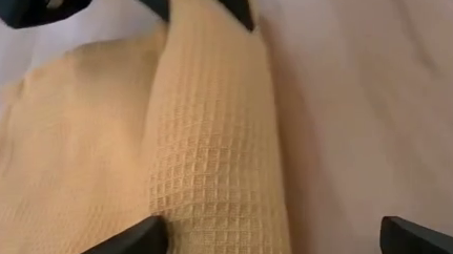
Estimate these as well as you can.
Should the end effector go left or right so it's aligned with the waffle cloth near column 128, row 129? left
wrist view, how much up or down to line the jaws with the waffle cloth? (in millimetres) A rough figure will do. up 17
Depth to the waffle cloth, please. (in millimetres) A rough figure will do. Number only. 188
